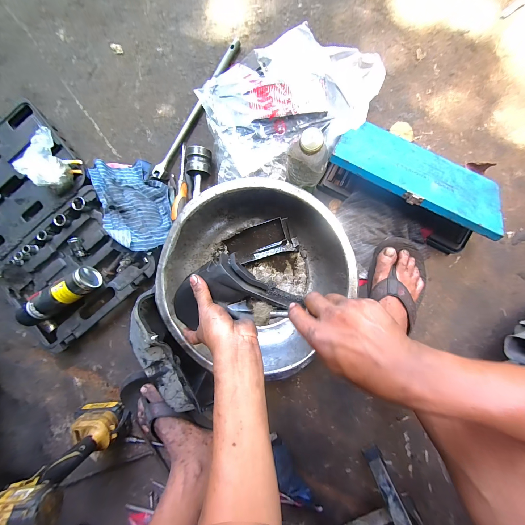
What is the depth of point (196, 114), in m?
0.49
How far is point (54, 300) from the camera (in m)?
0.45
